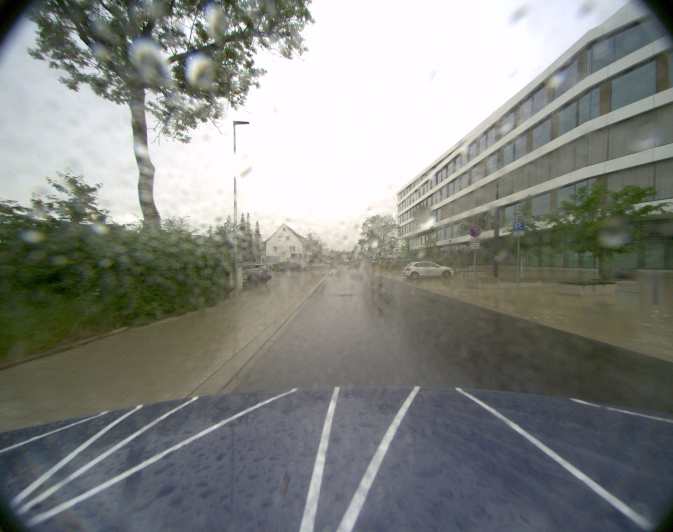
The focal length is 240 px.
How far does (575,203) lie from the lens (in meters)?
14.2

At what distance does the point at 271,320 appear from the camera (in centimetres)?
705

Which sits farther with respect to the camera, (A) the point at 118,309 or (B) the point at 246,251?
(B) the point at 246,251

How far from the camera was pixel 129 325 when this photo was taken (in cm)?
557

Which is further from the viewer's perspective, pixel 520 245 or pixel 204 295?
pixel 520 245

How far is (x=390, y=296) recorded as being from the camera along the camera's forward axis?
11476mm

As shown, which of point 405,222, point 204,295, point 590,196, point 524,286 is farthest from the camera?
point 405,222

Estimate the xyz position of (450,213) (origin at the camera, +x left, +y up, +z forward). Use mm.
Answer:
(-23544, 11518, 49414)

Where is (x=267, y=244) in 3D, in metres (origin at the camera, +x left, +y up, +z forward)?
(18.76, 6.41, 62.72)

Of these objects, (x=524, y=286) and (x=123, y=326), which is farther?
(x=524, y=286)

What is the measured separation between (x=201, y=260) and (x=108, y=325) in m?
3.06

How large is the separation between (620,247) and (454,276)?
353 inches

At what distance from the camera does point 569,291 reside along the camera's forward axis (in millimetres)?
9301

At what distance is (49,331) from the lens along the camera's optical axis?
4.43 m

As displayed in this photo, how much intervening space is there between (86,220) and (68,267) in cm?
197

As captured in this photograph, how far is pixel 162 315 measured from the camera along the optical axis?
6.72 m

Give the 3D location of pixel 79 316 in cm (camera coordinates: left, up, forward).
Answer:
(526, -98, 481)

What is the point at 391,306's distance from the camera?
8.90m

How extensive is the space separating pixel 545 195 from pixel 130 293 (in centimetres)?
3830

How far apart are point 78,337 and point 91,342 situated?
227 millimetres

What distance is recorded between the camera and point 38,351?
4.06 metres

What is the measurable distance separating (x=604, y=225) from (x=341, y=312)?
50.6 feet

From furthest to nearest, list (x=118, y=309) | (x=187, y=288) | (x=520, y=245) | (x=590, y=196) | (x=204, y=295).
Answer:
(x=520, y=245) > (x=590, y=196) > (x=204, y=295) > (x=187, y=288) > (x=118, y=309)
